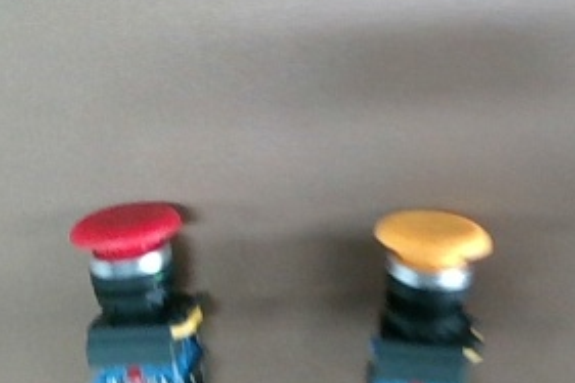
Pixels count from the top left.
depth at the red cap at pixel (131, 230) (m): 0.280
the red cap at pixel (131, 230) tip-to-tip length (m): 0.038
